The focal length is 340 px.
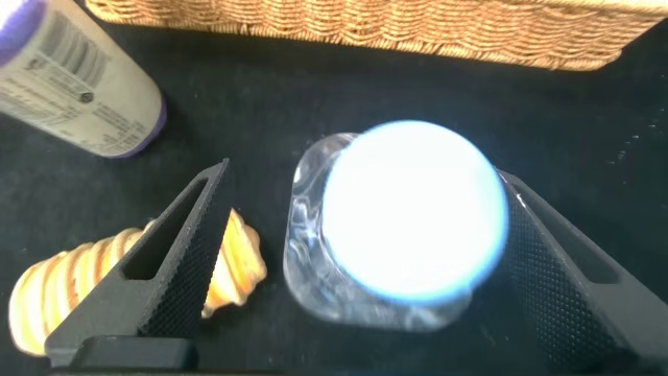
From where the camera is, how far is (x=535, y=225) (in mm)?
95

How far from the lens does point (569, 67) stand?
0.24 m

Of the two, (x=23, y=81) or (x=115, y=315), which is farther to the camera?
(x=23, y=81)

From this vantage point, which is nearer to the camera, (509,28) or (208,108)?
(509,28)

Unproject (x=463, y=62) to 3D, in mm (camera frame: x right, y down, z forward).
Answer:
(96, -94, 244)

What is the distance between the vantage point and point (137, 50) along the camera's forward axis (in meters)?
0.25

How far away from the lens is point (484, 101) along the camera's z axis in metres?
0.24

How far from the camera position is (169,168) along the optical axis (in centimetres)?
23.4

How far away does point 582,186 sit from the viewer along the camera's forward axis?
226mm

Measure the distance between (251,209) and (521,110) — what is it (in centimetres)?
20.0

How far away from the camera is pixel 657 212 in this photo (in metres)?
0.22

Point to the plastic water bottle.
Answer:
(402,226)

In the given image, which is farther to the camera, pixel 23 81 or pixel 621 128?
pixel 621 128

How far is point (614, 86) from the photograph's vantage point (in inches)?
9.42

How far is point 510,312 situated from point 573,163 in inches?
4.34

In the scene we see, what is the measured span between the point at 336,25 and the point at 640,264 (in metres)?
0.25

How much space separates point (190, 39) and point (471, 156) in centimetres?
25.3

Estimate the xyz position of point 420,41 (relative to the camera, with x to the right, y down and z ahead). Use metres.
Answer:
(0.061, -0.104, 0.234)
